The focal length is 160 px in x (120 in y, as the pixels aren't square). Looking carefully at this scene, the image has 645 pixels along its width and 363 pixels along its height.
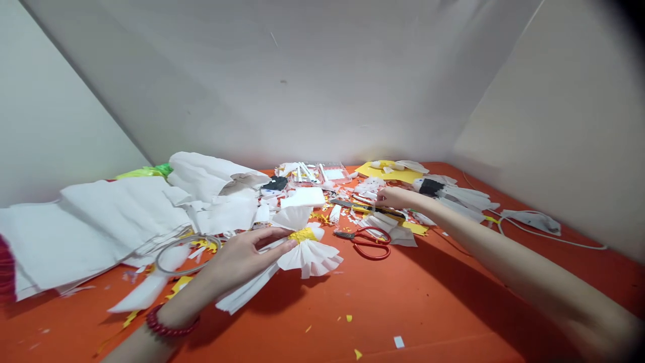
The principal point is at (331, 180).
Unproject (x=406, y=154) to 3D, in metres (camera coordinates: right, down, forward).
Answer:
(0.303, -0.136, 0.636)

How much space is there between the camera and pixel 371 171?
1.877 ft

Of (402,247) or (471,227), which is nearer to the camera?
(471,227)

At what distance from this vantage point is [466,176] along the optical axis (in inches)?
21.45

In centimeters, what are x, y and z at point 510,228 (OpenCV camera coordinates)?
(39.5, 14.0, 34.8)

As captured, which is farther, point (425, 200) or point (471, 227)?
point (425, 200)

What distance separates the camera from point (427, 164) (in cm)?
61.5

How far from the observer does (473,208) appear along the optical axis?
0.394m

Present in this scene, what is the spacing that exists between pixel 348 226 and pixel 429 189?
0.841 ft

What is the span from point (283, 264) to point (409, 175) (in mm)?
487

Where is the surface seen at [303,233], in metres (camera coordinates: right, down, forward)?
(-0.041, 0.105, 0.237)

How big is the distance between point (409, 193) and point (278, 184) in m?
0.344

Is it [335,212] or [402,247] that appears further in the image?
[335,212]

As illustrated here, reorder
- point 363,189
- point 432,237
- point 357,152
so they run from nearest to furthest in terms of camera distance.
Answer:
point 432,237 < point 363,189 < point 357,152

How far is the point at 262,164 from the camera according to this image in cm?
57.7

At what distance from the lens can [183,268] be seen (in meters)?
0.269

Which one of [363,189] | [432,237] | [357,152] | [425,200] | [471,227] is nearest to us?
[471,227]

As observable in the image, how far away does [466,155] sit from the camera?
54.9cm

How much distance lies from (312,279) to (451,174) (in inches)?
23.63

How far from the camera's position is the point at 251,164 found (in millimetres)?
568

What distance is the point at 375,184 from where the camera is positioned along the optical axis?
19.29 inches

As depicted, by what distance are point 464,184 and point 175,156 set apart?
853 mm

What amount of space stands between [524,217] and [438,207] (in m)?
0.282
